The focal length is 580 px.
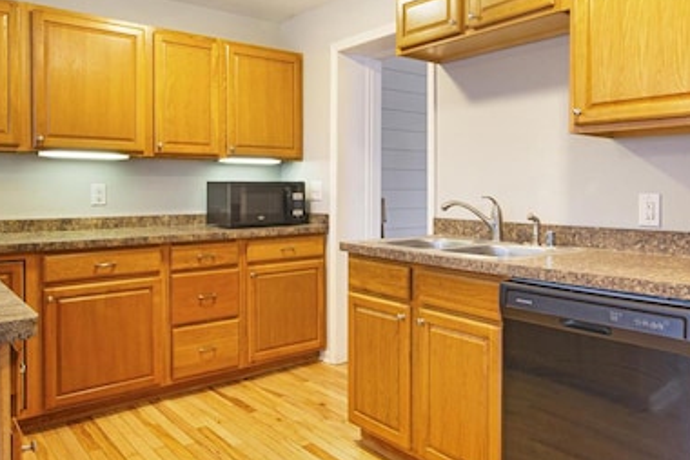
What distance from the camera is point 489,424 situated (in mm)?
1925

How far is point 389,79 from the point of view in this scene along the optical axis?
14.9ft

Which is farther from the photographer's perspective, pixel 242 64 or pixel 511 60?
pixel 242 64

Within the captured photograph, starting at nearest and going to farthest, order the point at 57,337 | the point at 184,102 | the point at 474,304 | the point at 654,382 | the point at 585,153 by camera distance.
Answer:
1. the point at 654,382
2. the point at 474,304
3. the point at 585,153
4. the point at 57,337
5. the point at 184,102

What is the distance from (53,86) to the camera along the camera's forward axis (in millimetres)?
3119

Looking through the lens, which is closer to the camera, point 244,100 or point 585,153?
point 585,153

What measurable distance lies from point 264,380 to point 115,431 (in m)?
0.93

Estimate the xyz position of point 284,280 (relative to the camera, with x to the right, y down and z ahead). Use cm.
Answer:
(-37, 32, 366)

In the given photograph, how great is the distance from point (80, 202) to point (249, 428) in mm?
1732

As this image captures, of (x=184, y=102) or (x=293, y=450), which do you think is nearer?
(x=293, y=450)

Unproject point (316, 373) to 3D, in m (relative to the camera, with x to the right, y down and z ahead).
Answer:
(-0.17, 0.91, 3.66)

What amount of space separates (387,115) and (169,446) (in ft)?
9.45

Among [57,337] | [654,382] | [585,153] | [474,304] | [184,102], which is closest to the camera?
[654,382]

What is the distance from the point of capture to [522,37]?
2.41 metres

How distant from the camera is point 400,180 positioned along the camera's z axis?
465cm

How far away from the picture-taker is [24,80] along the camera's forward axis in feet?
9.93

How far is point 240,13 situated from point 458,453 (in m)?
3.30

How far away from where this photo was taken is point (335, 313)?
12.6ft

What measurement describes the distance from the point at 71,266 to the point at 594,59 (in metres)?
2.53

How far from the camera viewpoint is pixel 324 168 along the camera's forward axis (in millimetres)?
3892

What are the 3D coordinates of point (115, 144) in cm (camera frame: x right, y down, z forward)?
(-128, -48, 332)

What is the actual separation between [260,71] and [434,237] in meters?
1.75

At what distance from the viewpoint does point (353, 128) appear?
12.4ft
